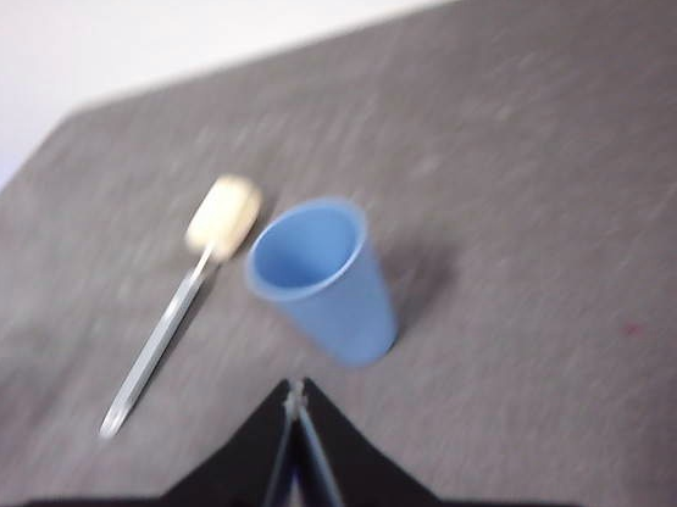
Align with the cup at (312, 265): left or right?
right
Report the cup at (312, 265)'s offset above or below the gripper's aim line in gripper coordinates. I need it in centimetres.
down by 5.9 centimetres
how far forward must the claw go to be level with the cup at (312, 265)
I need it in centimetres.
26.8 centimetres
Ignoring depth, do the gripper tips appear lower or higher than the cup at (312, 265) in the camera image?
lower
